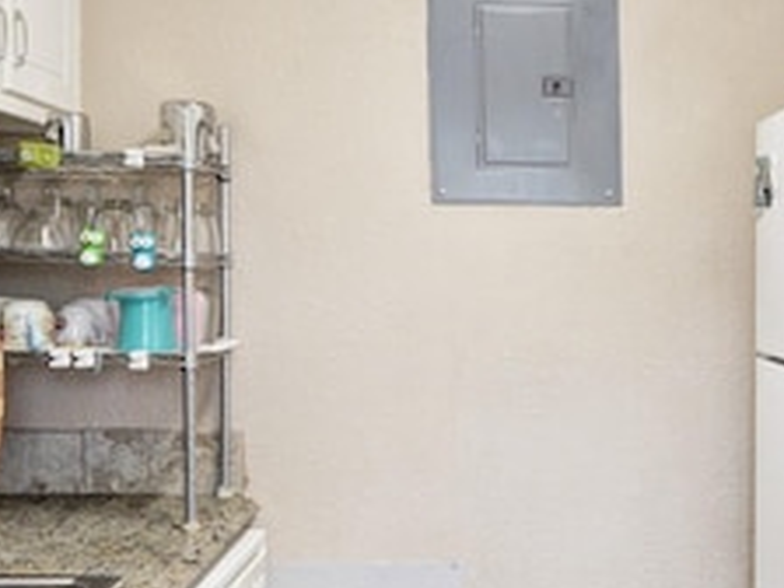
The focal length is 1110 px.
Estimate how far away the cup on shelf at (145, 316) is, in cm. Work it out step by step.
Endpoints: (146, 287), (146, 353)
Actual span ≈ 13.2 cm
Span in the image = 353 - 287 = 66 px
Depth = focal length × actual span / span in the image = 1110 × 13.2 / 66 = 222.0 cm
